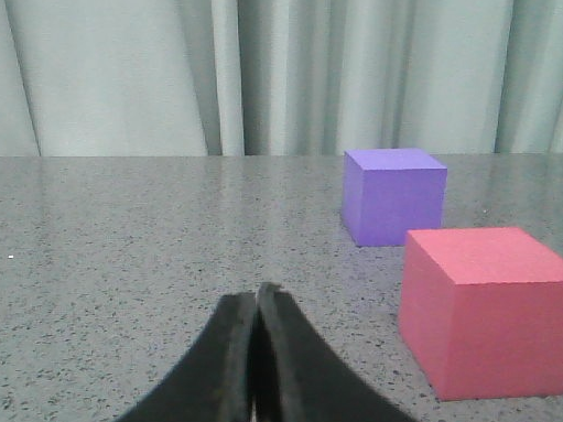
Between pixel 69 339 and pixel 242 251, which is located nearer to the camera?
pixel 69 339

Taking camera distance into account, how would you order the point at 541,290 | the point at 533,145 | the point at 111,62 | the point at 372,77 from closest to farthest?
the point at 541,290, the point at 111,62, the point at 372,77, the point at 533,145

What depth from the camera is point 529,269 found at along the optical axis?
0.797ft

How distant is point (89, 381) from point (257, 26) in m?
0.48

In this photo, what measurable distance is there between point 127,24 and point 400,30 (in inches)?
12.65

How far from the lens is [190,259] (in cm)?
38.0

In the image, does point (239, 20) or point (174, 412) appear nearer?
point (174, 412)

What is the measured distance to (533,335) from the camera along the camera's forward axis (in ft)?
0.80

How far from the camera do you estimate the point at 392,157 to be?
0.42 meters

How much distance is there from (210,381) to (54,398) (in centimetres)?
19.6

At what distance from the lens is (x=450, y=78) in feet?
2.16

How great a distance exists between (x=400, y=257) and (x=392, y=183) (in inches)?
2.09

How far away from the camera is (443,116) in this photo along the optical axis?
26.57 inches

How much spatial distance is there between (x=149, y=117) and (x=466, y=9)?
384 mm

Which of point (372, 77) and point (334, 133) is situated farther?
point (334, 133)

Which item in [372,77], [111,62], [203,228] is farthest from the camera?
[372,77]

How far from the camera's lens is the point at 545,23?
63.9 cm

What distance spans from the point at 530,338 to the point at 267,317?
7.08 inches

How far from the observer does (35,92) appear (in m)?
0.61

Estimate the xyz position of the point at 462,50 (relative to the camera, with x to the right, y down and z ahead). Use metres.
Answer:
(0.210, -0.188, 0.643)

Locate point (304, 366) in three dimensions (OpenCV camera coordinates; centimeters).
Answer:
(0.4, 2.4, 8.5)

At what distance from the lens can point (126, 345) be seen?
28.1 cm

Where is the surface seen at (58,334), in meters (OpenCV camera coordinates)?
(-0.120, 0.067, 0.289)
